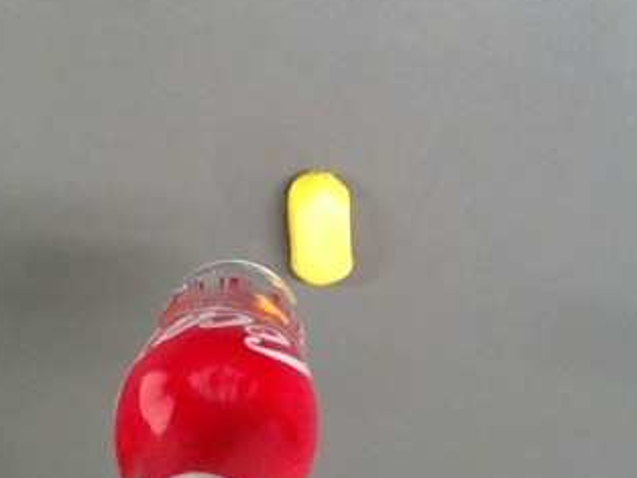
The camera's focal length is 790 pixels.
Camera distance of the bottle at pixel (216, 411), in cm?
15.8 cm.

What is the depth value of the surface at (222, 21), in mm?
538 mm.

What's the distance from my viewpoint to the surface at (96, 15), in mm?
528 mm.

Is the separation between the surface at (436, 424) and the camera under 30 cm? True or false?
False.

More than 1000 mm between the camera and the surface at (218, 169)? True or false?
False.

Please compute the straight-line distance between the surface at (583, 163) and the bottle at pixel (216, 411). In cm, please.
48.9 cm.

